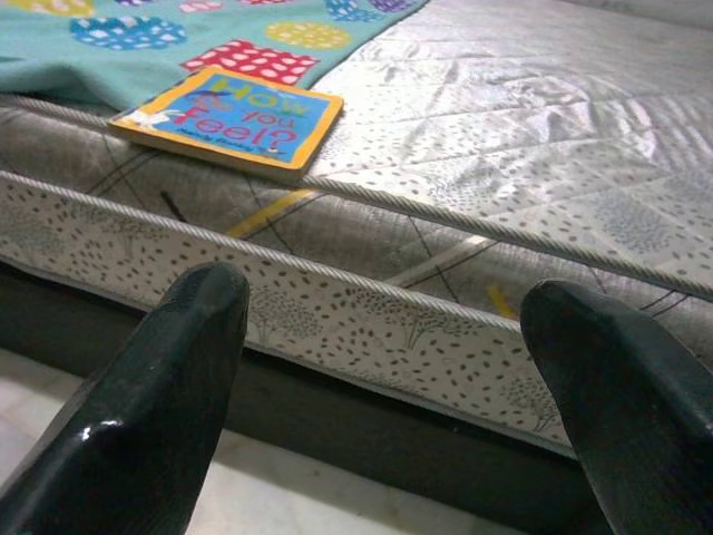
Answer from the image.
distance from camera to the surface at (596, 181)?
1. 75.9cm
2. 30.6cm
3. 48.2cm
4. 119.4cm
3

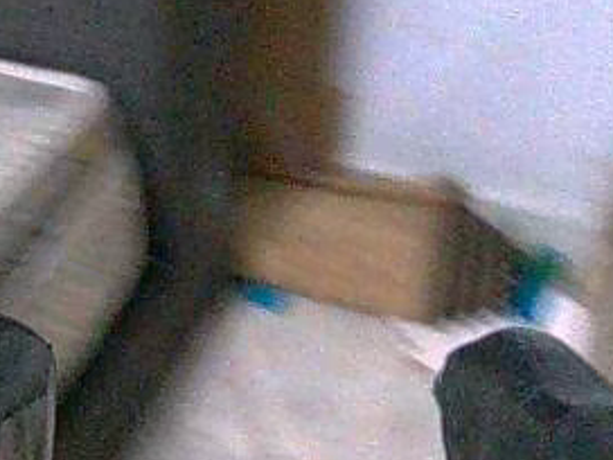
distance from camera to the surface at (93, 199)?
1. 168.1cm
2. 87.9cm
2

